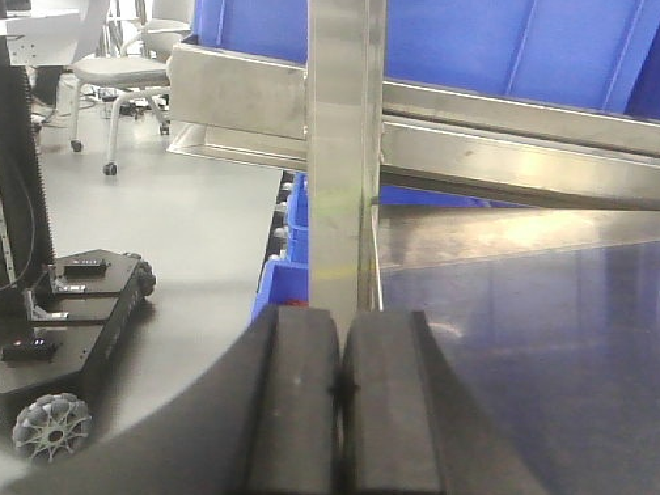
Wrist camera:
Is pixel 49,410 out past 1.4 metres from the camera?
no
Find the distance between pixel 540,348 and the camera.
0.38 metres
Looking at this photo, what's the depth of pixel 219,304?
1.72 metres
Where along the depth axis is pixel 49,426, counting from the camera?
1.05 metres
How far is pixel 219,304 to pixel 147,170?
1.20 metres
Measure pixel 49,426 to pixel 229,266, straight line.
0.92 metres
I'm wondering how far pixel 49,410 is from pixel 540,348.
0.89 metres
